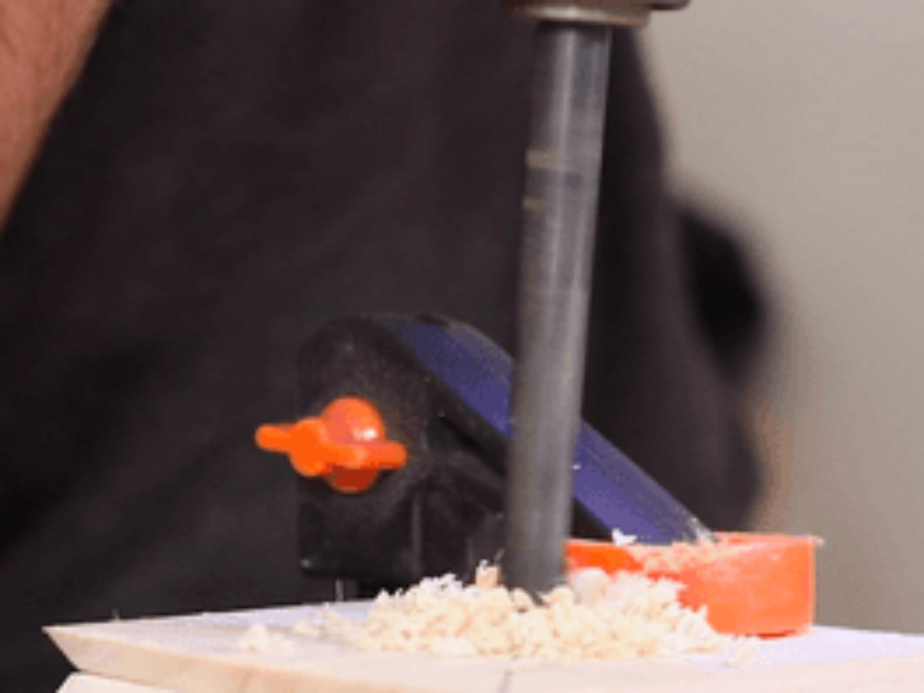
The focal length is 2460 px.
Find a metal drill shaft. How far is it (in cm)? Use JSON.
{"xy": [554, 295], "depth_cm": 36.0}
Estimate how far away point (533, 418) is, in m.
0.365
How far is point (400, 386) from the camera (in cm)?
44.6
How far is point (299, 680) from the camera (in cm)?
34.1
